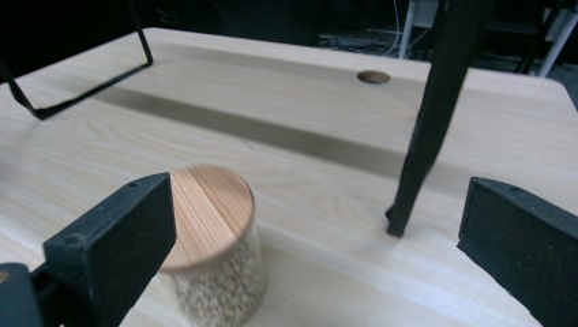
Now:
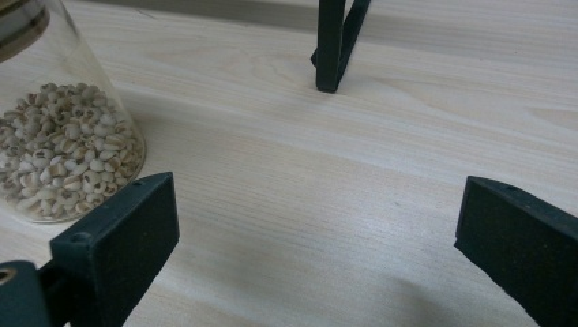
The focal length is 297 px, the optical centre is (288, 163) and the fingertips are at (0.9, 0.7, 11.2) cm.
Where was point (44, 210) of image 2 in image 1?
out of view
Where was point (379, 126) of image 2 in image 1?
[437, 272]
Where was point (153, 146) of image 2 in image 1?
[271, 274]
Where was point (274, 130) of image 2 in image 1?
[358, 269]
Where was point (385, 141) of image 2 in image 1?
[443, 287]
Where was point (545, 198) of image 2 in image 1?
out of view
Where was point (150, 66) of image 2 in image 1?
[258, 197]
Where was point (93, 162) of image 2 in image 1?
[244, 296]
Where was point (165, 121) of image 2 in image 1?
[276, 252]
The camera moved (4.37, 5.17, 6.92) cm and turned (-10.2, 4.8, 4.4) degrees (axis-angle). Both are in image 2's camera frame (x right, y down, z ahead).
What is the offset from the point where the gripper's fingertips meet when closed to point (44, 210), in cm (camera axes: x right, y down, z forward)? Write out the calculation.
In image 1: out of view, so can't triangulate
Estimated depth ≈ 12.1 cm
Right of the camera ≈ -10.1 cm
Down from the camera ≈ 1.9 cm
From the fingertips = (right, down, depth) − fingertips = (-10.1, 1.9, 12.1) − (0.9, 0.7, 11.2) = (-11.0, 1.2, 0.9) cm
Between the fingers? no
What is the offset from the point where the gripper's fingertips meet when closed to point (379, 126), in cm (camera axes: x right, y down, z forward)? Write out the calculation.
In image 1: (437, 272)
Lens distortion: small
With the camera's turn undone = (437, 272) rotated by (10.2, -4.8, -4.4) degrees = (407, 203)
Shift in y = 203 − 126 = 77 px
Pixels from centre = 203 − 163 = 40 px
Depth = (focal length × move down − pixels from centre × move ahead) / shift = (297 × 5.17 − 40 × 6.92) / 77 = (1535.49 − 276.8) / 77 = 1258.69 / 77 = 16.3 cm
Right of the camera = (x − centre x) × depth / focal length = (379 − 288) × 16.3 / 297 = 5.0 cm
Down from the camera = (y − centre y) × depth / focal length = (126 − 163) × 16.3 / 297 = -2.0 cm
From the fingertips = (right, down, depth) − fingertips = (5.0, -2.0, 16.3) − (0.9, 0.7, 11.2) = (4.1, -2.7, 5.1) cm
Between the fingers? no
